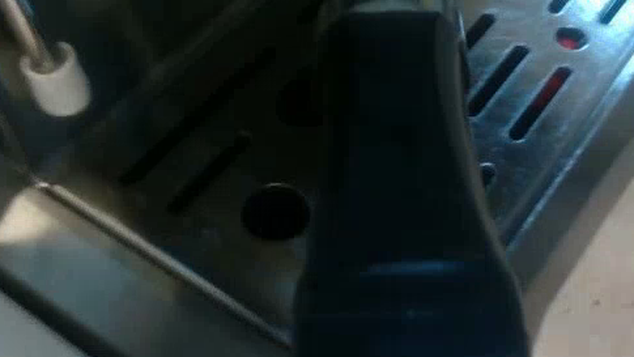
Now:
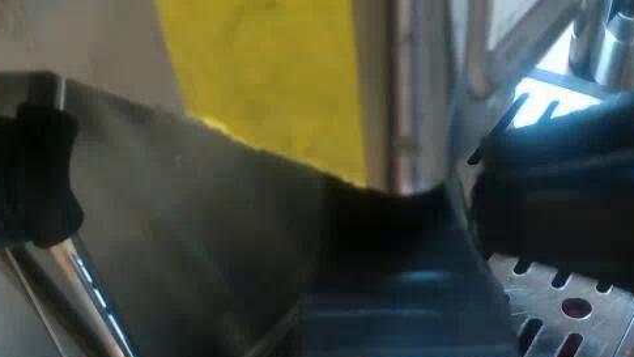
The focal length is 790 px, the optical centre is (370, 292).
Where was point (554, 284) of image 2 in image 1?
[551, 9]
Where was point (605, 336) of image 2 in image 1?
[598, 73]
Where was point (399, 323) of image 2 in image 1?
moved
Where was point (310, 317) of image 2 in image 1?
moved
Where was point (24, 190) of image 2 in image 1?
out of view
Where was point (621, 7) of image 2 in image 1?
out of view
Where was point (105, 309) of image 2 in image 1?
out of view
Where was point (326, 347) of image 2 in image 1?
moved
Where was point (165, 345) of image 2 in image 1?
[68, 3]
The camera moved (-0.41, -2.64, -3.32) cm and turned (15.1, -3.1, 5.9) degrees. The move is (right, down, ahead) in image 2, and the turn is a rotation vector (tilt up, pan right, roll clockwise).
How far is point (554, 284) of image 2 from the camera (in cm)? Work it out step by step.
Match in image 1: (551, 9)
Lens distortion: small
Without the rotation = (551, 9) rotated by (-15.1, 3.1, -5.9) degrees = (566, 208)
Shift in y = 208 - 284 = -76 px
Pixels from centre = 208 - 292 = -84 px
Depth = (focal length * move down - pixels from centre * move ahead) / shift = (790 * (-2.64) - (-84) * (-3.32)) / (-76) = (-2085.6 - 278.88) / (-76) = -2364.48 / (-76) = 31.1 cm
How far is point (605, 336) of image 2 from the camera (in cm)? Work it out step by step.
Match in image 1: (598, 73)
Lens distortion: small
Without the rotation = (598, 73) rotated by (-15.1, 3.1, -5.9) degrees = (622, 261)
Shift in y = 261 - 336 = -75 px
Pixels from centre = 261 - 292 = -31 px
Depth = (focal length * move down - pixels from centre * move ahead) / shift = (790 * (-2.64) - (-31) * (-3.32)) / (-75) = (-2085.6 - 102.92) / (-75) = -2188.52 / (-75) = 29.2 cm
